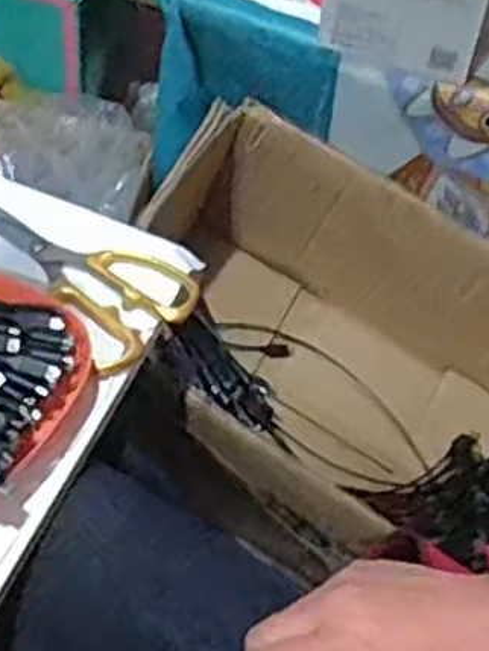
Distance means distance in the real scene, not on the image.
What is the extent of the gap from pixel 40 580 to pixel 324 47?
0.455 meters

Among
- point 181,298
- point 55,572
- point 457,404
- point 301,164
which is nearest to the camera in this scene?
point 55,572

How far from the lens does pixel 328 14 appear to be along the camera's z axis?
2.457 ft

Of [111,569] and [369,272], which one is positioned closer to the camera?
[111,569]

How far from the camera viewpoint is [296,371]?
0.937 metres

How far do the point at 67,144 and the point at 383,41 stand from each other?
13.14 inches

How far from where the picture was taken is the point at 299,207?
0.915 meters

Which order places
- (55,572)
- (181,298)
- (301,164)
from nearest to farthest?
1. (55,572)
2. (181,298)
3. (301,164)

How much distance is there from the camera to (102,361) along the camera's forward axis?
1.938 feet

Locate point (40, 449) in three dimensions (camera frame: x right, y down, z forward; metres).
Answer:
(-0.114, 0.069, 0.558)

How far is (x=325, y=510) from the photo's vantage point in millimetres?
726

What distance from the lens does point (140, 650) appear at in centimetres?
54.6

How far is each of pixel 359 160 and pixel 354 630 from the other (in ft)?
1.630

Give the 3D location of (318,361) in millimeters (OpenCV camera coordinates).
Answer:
(68, 33, 950)

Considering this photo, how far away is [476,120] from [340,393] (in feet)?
0.954

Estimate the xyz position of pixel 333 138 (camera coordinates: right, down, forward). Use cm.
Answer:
(7.6, -15.9, 84.8)

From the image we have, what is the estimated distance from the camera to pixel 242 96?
848mm

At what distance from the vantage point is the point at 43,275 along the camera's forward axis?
62.6 centimetres

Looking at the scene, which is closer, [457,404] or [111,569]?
[111,569]

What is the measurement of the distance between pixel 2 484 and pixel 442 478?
50.6 centimetres

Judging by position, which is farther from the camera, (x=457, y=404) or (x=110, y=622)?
(x=457, y=404)

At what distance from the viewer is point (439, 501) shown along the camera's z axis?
2.915 ft

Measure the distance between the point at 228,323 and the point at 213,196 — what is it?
11.9 centimetres
